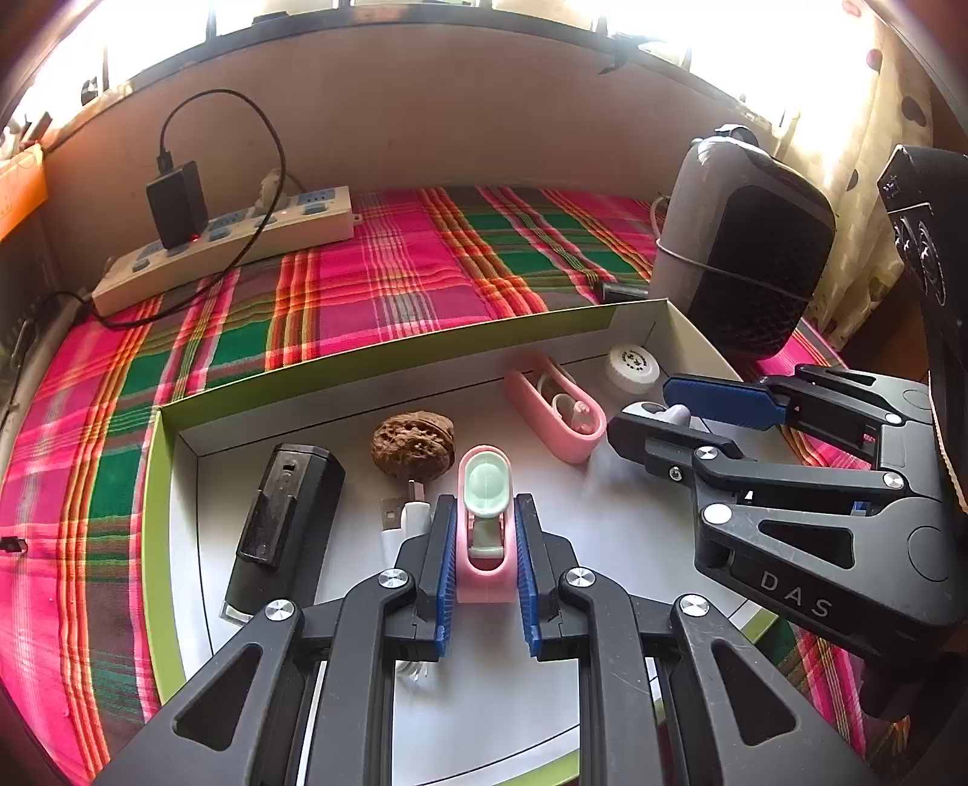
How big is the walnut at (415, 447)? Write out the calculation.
True span ≈ 2.8 cm
Edges: (371, 447), (454, 447)
Span in pixels = 454 - 371 = 83 px
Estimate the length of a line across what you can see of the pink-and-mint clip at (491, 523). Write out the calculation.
True span ≈ 1.7 cm
Edges: (457, 524), (515, 523)
Span in pixels = sqrt((515 - 457)^2 + (524 - 523)^2) = 58 px
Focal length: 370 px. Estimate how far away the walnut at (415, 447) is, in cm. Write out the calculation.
Depth = focal length * true span / span in pixels = 370 * 2.8 / 83 = 12.5 cm
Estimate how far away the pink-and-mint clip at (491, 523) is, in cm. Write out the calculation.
Depth = focal length * true span / span in pixels = 370 * 1.7 / 58 = 10.8 cm
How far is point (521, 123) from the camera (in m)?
0.316
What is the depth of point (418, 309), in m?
0.201
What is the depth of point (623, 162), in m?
0.378
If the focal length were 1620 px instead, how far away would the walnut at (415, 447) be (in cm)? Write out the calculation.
Depth = focal length * true span / span in pixels = 1620 * 2.8 / 83 = 54.7 cm
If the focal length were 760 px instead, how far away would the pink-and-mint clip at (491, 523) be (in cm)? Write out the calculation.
Depth = focal length * true span / span in pixels = 760 * 1.7 / 58 = 22.3 cm
